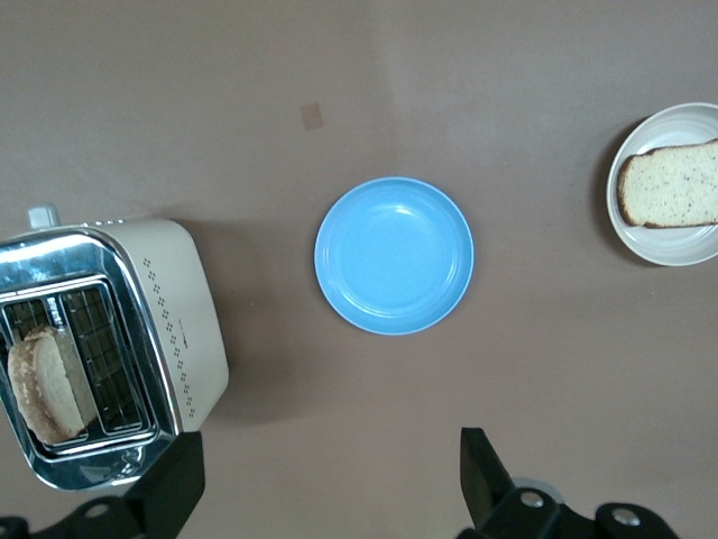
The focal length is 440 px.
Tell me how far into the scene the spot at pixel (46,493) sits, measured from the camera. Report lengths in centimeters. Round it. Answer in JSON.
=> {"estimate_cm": 61}
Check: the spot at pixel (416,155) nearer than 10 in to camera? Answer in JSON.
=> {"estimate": false}
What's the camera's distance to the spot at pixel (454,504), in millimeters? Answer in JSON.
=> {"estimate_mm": 633}
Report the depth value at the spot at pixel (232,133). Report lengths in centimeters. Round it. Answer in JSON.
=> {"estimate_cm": 54}
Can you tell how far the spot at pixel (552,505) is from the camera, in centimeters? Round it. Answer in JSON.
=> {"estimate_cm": 10}
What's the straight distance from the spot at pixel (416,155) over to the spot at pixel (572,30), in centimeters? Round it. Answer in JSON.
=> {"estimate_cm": 24}
